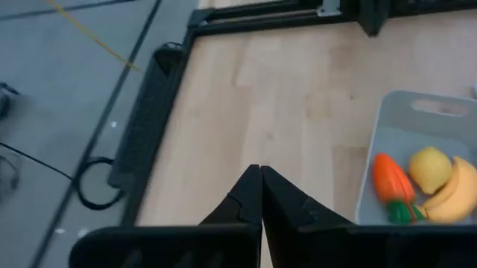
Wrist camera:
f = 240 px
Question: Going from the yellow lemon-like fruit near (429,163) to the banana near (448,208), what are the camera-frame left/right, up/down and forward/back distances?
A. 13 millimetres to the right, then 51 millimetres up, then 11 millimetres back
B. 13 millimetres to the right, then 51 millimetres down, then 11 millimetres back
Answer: B

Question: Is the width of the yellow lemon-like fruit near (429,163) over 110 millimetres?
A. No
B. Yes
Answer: A

